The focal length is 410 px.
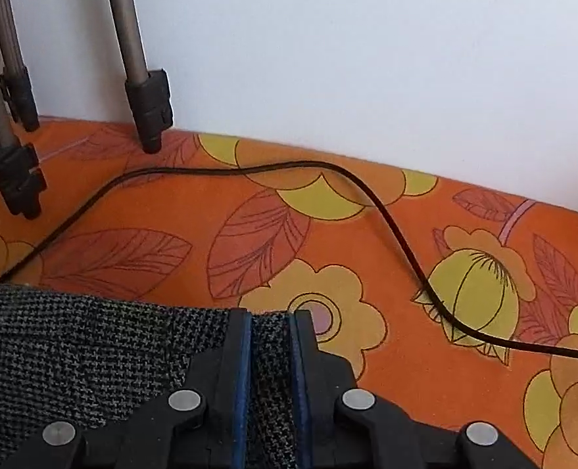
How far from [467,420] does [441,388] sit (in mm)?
21

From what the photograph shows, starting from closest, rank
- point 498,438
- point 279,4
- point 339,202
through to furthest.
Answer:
point 498,438 → point 279,4 → point 339,202

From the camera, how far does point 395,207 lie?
0.786ft

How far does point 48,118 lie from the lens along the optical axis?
254 mm

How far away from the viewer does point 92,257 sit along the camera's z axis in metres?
0.193

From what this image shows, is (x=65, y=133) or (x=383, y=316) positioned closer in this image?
(x=383, y=316)

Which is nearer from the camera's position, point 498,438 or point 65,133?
point 498,438

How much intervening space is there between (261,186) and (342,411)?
0.173m

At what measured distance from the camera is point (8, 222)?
19.8 cm

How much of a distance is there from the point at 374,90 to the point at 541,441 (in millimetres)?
212

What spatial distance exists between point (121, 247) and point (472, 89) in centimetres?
21.2

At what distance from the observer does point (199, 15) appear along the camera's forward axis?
0.191 meters

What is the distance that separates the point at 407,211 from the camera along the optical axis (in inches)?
9.42

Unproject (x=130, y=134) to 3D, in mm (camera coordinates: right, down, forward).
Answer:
(-105, -67, 251)

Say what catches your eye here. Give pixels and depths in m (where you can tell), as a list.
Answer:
- black cable (393, 224)
- bed (557, 330): 0.198 m

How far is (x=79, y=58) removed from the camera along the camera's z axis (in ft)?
0.710

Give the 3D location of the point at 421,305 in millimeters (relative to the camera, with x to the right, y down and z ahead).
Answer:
(68, 37, 200)

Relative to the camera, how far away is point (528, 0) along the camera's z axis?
0.156 metres
